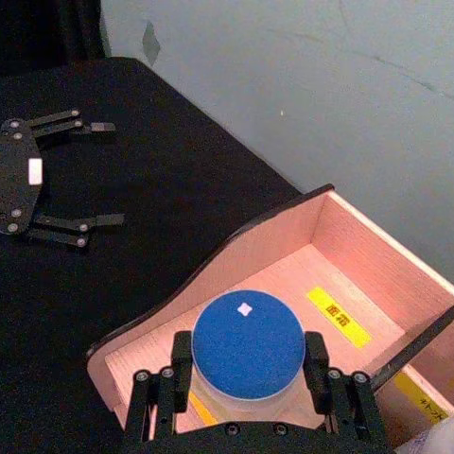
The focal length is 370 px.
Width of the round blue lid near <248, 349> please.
About 4.6 centimetres, judging by the image.
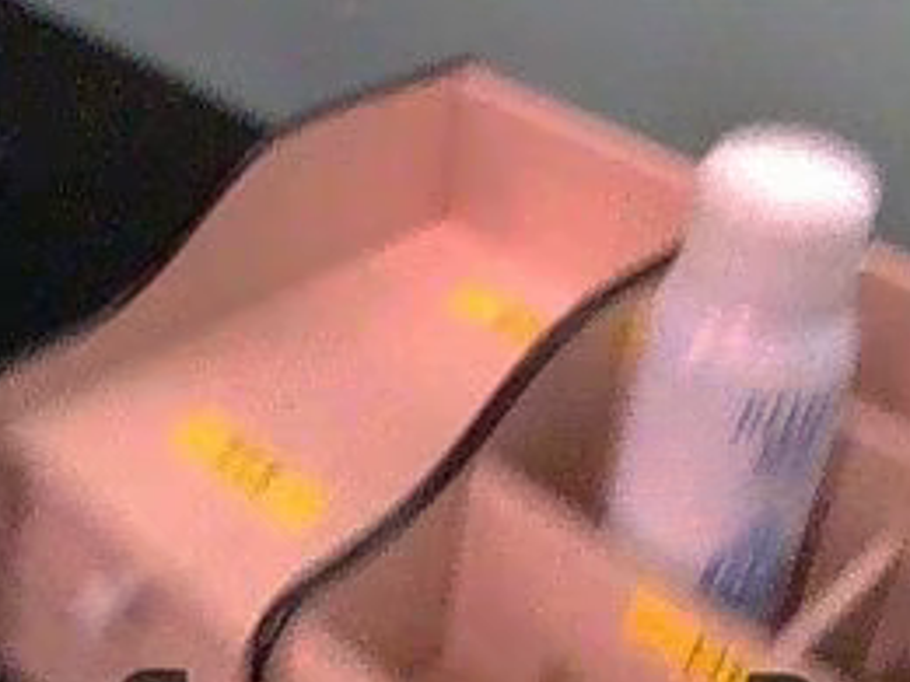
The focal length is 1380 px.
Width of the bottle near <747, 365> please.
About 4.2 centimetres, judging by the image.
